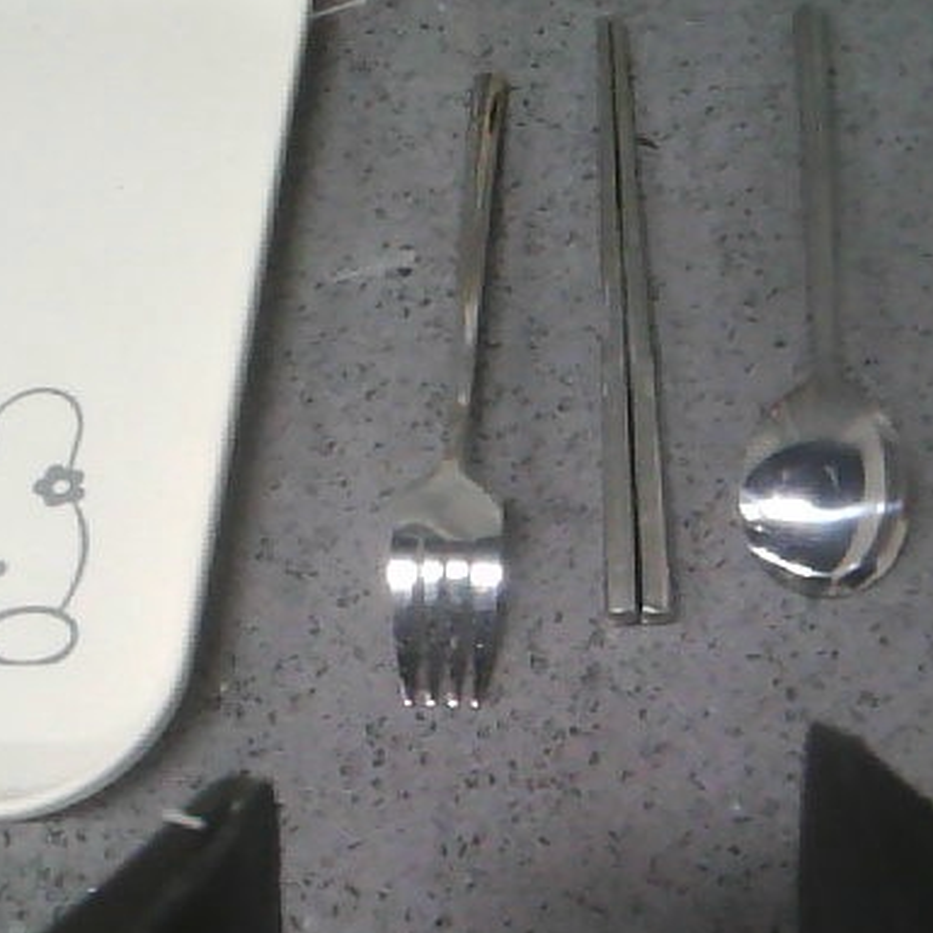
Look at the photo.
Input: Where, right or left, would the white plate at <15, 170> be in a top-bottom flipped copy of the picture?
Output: left
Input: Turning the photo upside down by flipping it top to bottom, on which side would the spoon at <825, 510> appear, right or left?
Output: right
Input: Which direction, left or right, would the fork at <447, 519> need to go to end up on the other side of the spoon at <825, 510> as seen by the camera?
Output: right
